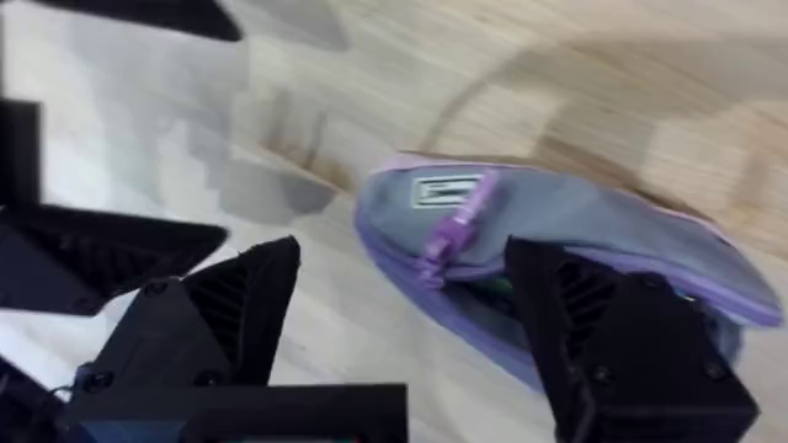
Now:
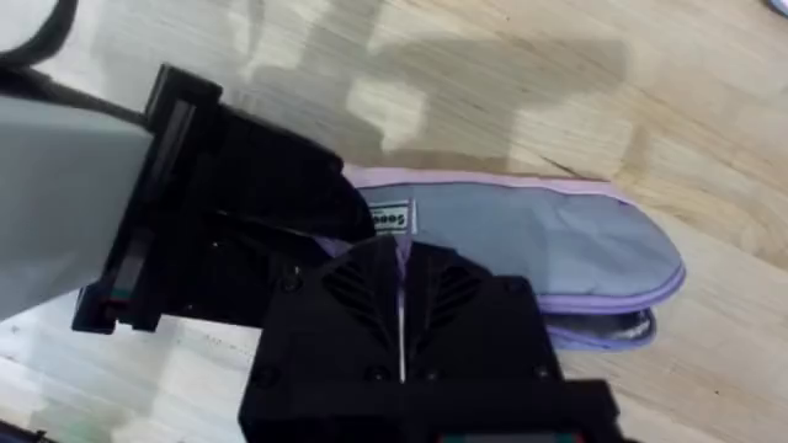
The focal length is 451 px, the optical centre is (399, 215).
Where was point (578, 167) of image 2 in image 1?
[671, 199]
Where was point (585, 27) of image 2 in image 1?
[686, 39]
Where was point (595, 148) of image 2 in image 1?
[694, 179]
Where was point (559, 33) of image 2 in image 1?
[652, 47]
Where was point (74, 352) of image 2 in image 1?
hidden
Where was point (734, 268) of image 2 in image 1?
out of view
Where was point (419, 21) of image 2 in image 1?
[490, 39]
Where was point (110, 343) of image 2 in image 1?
hidden
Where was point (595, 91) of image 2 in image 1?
[696, 113]
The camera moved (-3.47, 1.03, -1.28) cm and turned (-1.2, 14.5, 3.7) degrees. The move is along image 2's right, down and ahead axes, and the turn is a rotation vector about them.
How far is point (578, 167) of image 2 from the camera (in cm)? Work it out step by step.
In image 1: (671, 199)
Lens distortion: small
With the camera's turn undone = (671, 199) rotated by (1.2, -14.5, -3.7) degrees = (532, 179)
Shift in x = 532 - 578 = -46 px
Pixels from centre = 532 - 399 = 133 px
Depth = (focal length * move right - pixels from centre * move ahead) / shift = (451 * (-3.47) - 133 * (-1.28)) / (-46) = (-1564.97 - (-170.24)) / (-46) = -1394.73 / (-46) = 30.3 cm
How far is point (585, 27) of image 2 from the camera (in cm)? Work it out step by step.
In image 1: (686, 39)
Lens distortion: small
With the camera's turn undone = (686, 39) rotated by (1.2, -14.5, -3.7) degrees = (536, 35)
Shift in x = 536 - 585 = -49 px
Pixels from centre = 536 - 399 = 137 px
Depth = (focal length * move right - pixels from centre * move ahead) / shift = (451 * (-3.47) - 137 * (-1.28)) / (-49) = (-1564.97 - (-175.36)) / (-49) = -1389.61 / (-49) = 28.4 cm
